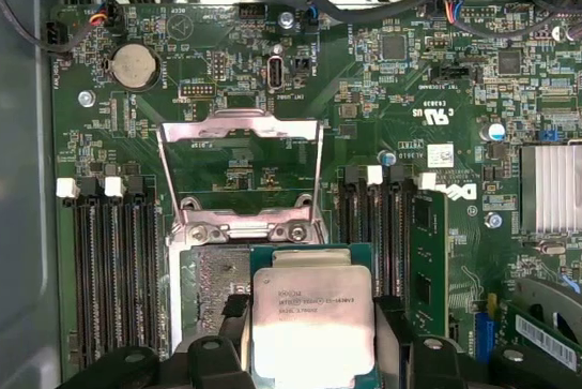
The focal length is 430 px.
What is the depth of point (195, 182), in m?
0.201
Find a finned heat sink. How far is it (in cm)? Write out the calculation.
Pixel: (570, 190)
Edge pixels: (571, 144), (573, 231)
Size in the image = √((573 - 571)² + (231 - 144)²) = 87 px
Physical size ≈ 4.1 cm
Distance from the camera = focal length · physical size / size in the image = 430 · 4.1 / 87 = 20.3 cm
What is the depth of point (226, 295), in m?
0.199
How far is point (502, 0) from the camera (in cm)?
22.0
